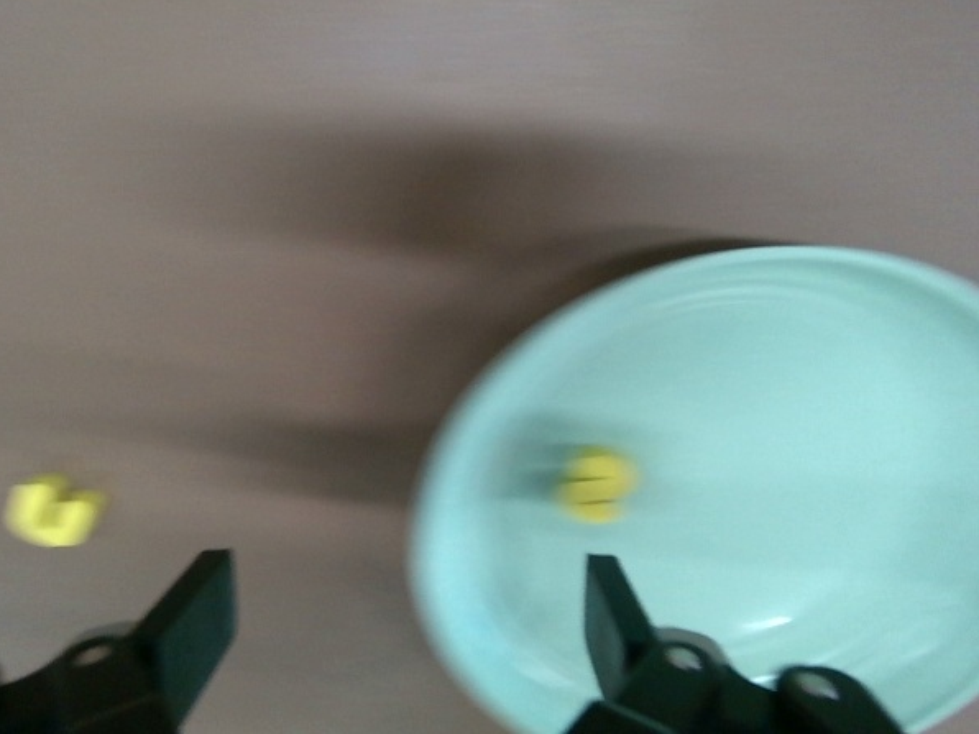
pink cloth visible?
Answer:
No.
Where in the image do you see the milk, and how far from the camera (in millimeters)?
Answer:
Not in view.
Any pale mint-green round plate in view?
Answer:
Yes.
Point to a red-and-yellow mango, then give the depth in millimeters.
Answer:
Not in view.
